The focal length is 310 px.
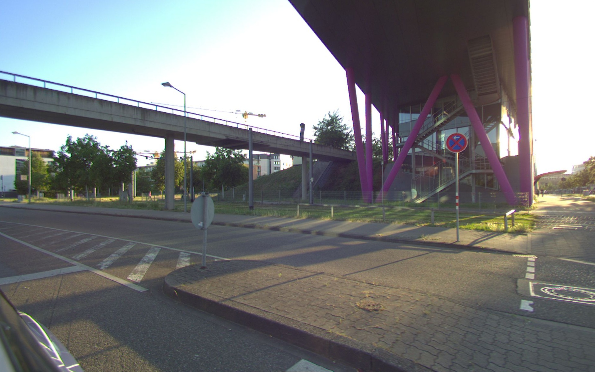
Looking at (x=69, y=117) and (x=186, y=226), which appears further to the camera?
(x=69, y=117)

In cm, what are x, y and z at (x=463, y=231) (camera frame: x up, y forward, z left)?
(-162, 1105, -609)

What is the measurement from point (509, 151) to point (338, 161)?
21639 millimetres

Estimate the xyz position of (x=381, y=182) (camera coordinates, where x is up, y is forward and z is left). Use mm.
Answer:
(364, 39353, -11215)

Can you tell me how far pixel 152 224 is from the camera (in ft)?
49.8

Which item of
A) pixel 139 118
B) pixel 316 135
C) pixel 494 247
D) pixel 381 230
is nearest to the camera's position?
pixel 494 247

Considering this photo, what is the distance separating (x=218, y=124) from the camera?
26.8m

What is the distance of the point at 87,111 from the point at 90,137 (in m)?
21.6

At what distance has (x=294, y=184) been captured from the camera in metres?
47.9

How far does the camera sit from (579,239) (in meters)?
9.71

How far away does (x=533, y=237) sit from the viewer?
10113 millimetres

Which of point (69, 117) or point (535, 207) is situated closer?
point (69, 117)

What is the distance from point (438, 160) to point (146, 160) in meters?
35.1

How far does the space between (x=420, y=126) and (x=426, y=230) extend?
22.1 meters

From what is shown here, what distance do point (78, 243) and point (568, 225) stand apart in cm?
1817

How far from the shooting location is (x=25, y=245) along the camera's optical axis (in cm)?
873

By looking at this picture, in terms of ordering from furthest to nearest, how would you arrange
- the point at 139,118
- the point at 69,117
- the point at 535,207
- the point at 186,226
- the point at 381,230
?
the point at 535,207 > the point at 139,118 > the point at 69,117 > the point at 186,226 > the point at 381,230

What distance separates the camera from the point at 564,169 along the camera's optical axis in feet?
198

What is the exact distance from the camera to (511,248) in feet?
27.7

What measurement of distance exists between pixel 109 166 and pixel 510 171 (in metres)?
41.0

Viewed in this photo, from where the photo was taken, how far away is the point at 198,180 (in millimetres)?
47494

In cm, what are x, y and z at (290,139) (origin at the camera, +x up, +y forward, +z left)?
(501, 3472, 26)

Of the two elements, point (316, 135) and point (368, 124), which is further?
point (316, 135)
